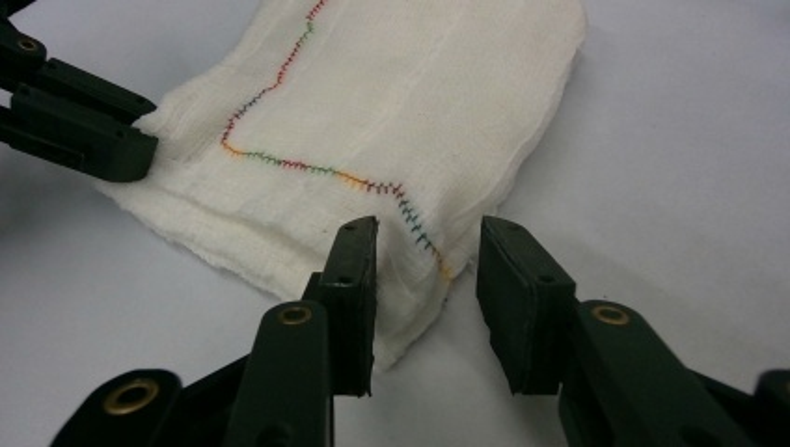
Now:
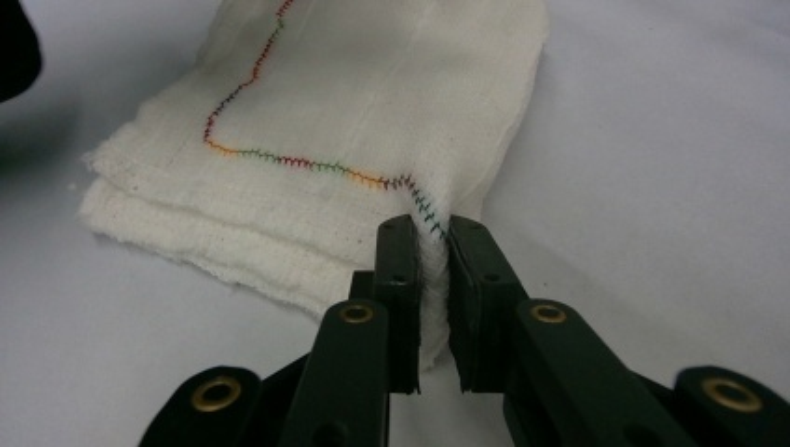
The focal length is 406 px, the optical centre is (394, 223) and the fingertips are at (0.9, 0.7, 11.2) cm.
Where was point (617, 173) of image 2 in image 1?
[675, 174]
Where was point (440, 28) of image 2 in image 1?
[468, 35]
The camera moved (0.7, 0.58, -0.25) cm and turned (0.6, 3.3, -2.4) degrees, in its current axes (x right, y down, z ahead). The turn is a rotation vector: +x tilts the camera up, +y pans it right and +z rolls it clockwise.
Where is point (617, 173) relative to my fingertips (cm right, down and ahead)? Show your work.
Match in image 1: (675, 174)
Lens distortion: small
Without the rotation = (675, 174) rotated by (-0.6, -3.3, 2.4) degrees = (643, 191)
Shift in x = 643 - 617 = 26 px
Pixels from centre = 643 - 394 = 249 px
Depth = (focal length * move right - pixels from centre * move ahead) / shift = (406 * 0.7 - 249 * (-0.25)) / 26 = (284.2 - (-62.25)) / 26 = 346.45 / 26 = 13.3 cm
Right of the camera = (x - centre x) * depth / focal length = (617 - 394) * 13.3 / 406 = 7.3 cm
Down from the camera = (y - centre y) * depth / focal length = (173 - 223) * 13.3 / 406 = -1.6 cm
From the fingertips = (right, down, depth) - fingertips = (7.3, -1.6, 13.3) - (0.9, 0.7, 11.2) = (6.4, -2.3, 2.1) cm
Between the fingers? no
